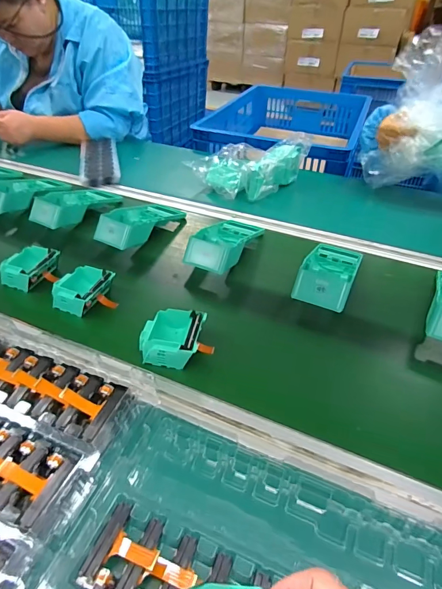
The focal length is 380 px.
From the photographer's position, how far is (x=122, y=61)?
115.2 cm

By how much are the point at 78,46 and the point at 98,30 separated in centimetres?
7.5

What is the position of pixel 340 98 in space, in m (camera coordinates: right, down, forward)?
(0.518, -0.851, 1.641)

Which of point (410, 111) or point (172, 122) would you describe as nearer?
point (410, 111)

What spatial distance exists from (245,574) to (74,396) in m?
0.236

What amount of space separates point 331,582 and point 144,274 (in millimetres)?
523

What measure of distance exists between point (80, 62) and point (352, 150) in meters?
0.825

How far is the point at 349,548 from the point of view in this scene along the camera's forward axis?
0.337 meters

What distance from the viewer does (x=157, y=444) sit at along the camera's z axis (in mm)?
405

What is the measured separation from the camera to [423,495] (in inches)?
14.69

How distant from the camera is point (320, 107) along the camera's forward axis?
170.0 cm

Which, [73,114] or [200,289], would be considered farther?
[73,114]

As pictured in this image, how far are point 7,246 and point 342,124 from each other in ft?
4.842

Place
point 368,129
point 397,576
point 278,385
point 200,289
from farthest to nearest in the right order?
point 368,129, point 200,289, point 278,385, point 397,576

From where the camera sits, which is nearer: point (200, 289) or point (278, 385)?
point (278, 385)

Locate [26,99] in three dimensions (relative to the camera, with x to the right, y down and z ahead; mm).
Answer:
(-596, -598, 1157)

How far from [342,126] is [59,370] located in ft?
5.470

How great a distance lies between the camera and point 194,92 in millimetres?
2375

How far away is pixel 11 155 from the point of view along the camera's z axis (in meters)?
1.113

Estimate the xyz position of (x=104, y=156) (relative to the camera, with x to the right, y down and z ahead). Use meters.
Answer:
(-0.313, -0.370, 1.014)

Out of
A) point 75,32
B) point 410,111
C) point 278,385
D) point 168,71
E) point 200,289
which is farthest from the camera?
point 168,71

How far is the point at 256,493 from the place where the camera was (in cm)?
37.0

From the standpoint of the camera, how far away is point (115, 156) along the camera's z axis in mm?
1032
